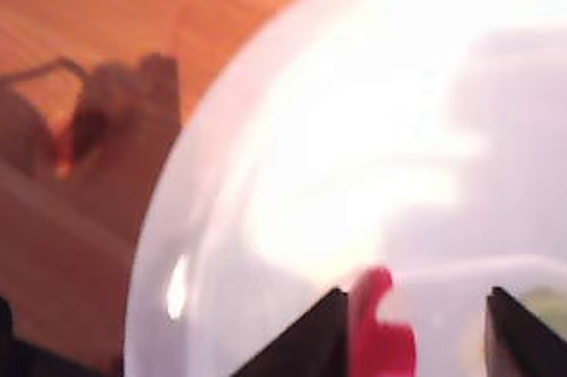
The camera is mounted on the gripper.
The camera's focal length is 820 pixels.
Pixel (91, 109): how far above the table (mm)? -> 0 mm.
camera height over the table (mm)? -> 200 mm.
